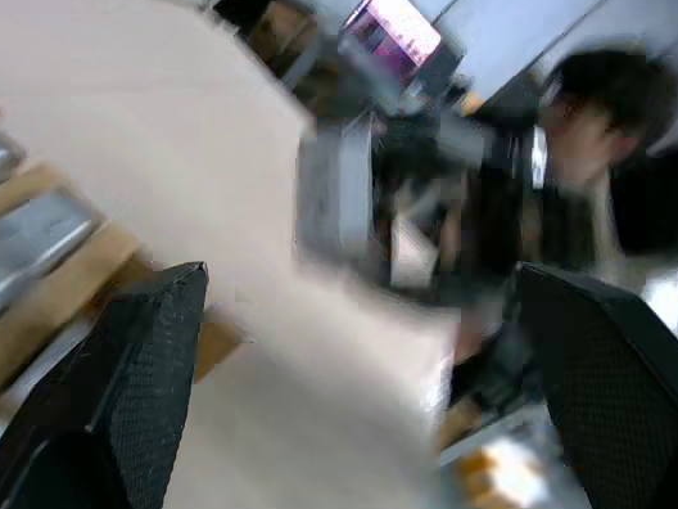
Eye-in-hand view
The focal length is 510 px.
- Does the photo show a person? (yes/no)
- yes
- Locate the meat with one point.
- I don't see the meat anywhere in the frame.
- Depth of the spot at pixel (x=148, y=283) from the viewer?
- The camera is 8.5 cm from the spot at pixel (x=148, y=283).
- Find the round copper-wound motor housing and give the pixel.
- I'd need a view that shows the round copper-wound motor housing, and this one doesn't.
